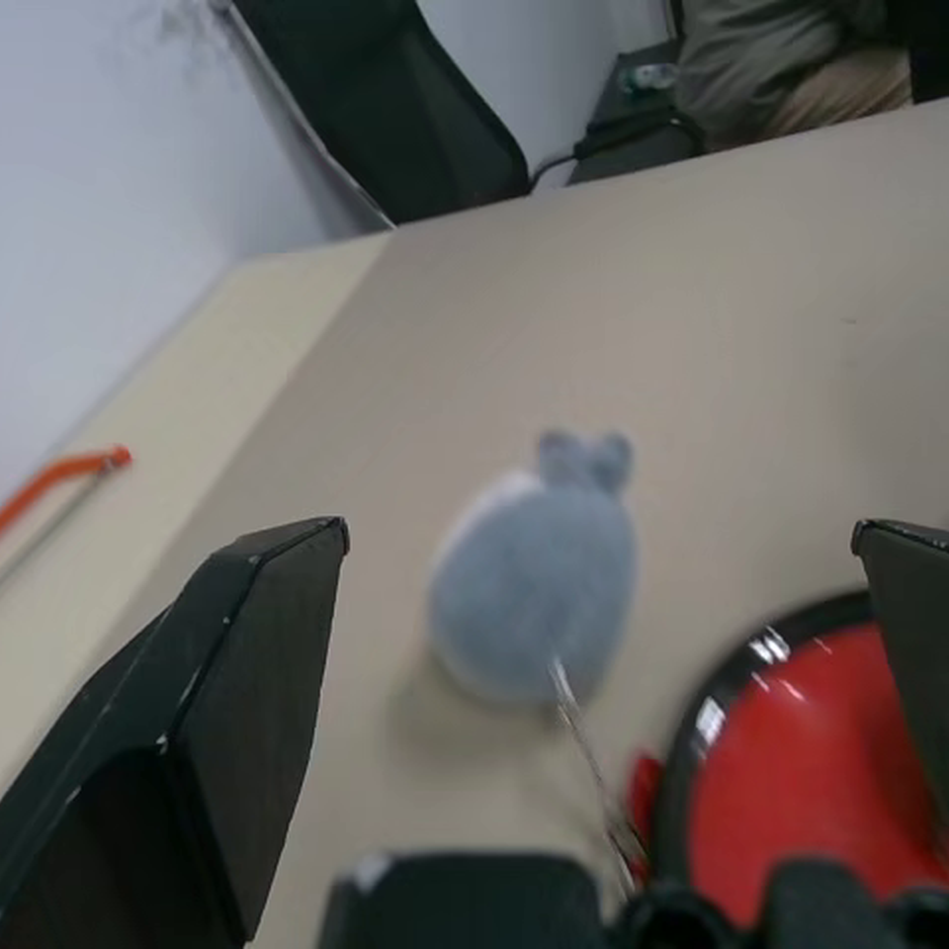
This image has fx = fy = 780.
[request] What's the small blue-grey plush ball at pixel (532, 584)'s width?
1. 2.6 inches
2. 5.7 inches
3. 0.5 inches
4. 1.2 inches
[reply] 1
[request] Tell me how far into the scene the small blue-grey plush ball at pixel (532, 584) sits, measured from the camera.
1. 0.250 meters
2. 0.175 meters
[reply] 1
